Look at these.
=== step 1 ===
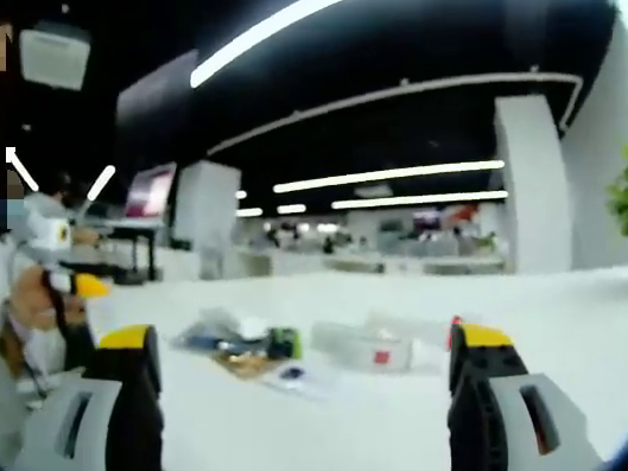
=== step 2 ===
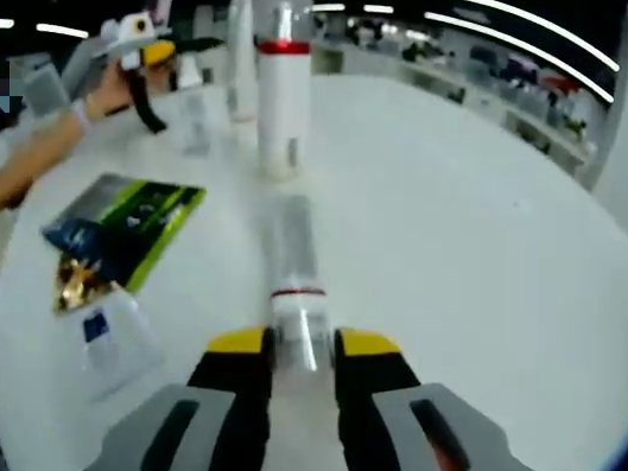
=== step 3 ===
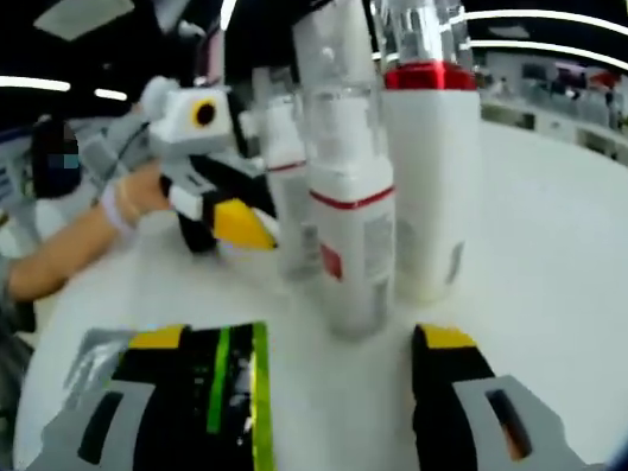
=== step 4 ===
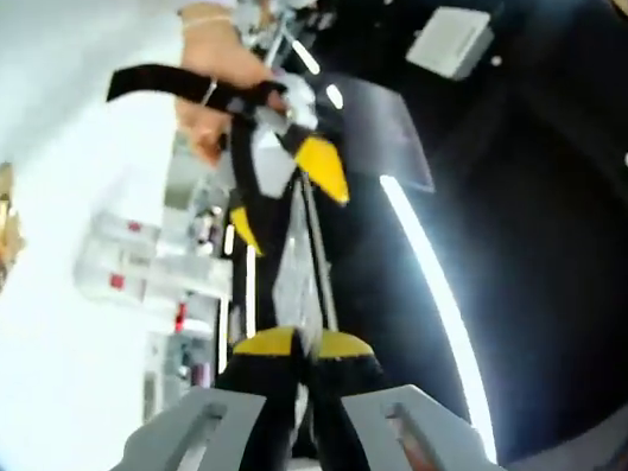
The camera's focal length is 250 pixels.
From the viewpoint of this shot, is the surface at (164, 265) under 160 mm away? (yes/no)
No
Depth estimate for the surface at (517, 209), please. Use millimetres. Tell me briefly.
Roughly 1583 mm from the viewpoint.
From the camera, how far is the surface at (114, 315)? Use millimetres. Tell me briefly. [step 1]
Maybe 301 mm.
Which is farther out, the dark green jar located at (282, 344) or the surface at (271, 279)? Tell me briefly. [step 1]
I think the surface at (271, 279).
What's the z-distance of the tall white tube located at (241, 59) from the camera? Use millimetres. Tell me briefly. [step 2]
About 216 mm from the camera.
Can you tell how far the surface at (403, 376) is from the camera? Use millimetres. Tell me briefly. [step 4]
2216 mm.
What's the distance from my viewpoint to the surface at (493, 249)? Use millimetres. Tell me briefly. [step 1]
4002 mm or so.
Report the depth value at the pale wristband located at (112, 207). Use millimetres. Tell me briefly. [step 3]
Somewhere near 236 mm.
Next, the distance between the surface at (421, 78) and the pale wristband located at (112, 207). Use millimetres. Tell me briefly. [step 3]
Roughly 332 mm in a straight line.
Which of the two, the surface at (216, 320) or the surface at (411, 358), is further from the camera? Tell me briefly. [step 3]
The surface at (216, 320) is more distant.
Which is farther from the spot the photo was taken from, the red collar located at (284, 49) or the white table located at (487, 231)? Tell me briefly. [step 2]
The white table is the more distant one.
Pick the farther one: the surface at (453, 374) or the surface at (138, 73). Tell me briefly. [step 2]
The surface at (138, 73) is the more distant one.
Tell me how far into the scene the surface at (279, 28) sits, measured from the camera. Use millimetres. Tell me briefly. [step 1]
1509 mm.
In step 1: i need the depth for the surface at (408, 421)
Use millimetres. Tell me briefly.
About 141 mm.
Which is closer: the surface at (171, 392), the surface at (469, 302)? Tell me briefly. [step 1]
It looks like the surface at (171, 392) is nearer.
